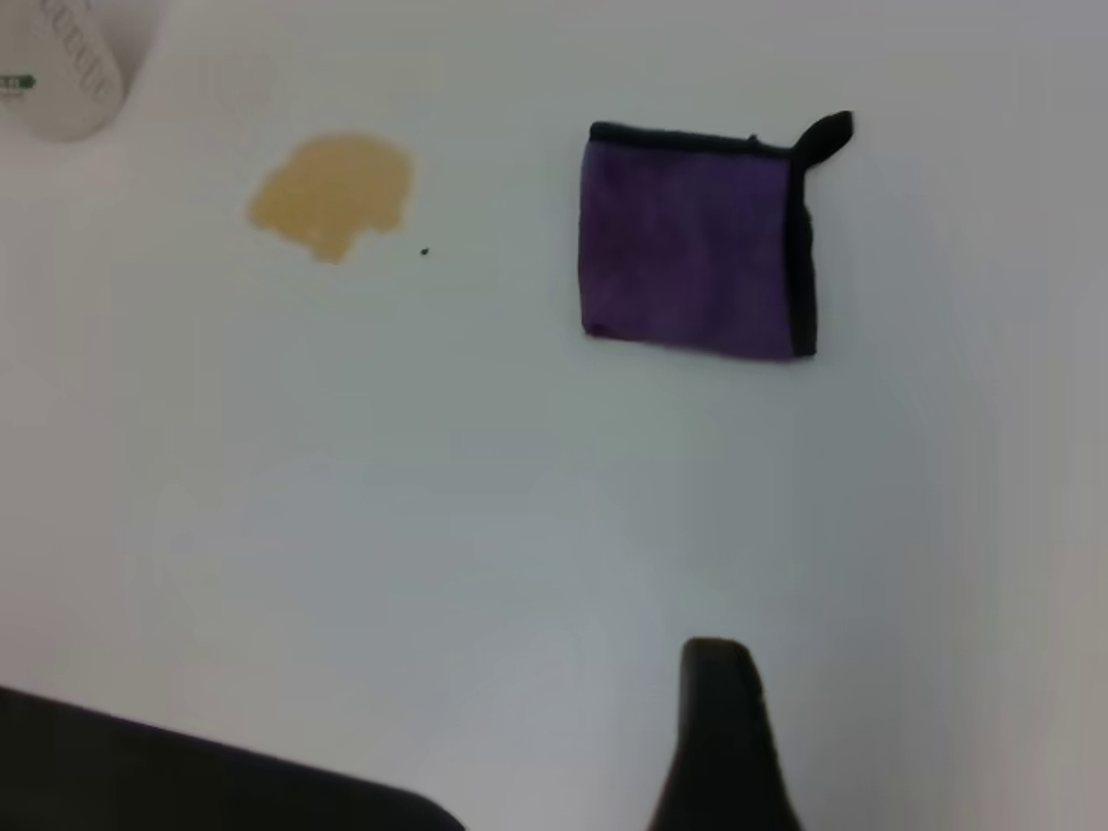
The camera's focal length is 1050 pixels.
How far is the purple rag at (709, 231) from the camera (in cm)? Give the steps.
Physical size ≈ 11.0 cm
Opposite edges: (580, 226), (810, 236)
Apparent size = √((810 − 580)² + (236 − 226)²) = 230 px
Distance = focal length × physical size ÷ apparent size = 1050 × 11.0 ÷ 230 = 50.2 cm
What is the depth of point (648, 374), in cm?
49.3
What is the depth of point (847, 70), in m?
0.550
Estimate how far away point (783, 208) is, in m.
0.509
